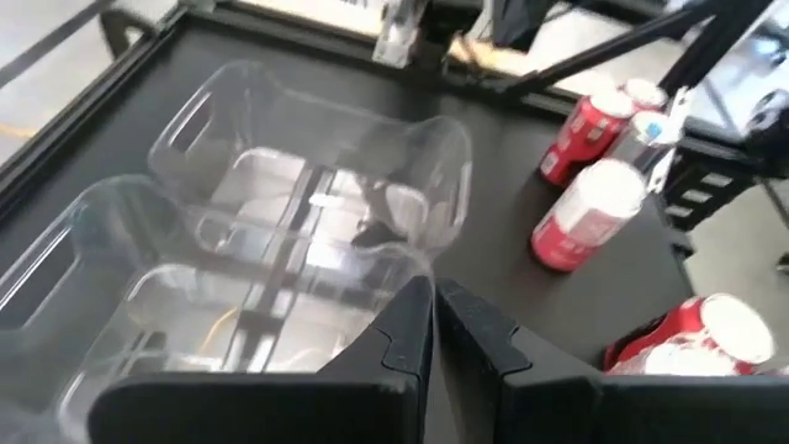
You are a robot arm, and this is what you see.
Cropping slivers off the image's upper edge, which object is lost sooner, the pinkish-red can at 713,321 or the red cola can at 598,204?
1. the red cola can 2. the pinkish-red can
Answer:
1
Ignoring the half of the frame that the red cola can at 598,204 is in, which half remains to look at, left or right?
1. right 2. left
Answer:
2
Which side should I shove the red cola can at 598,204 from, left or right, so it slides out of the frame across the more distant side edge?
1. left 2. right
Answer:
2
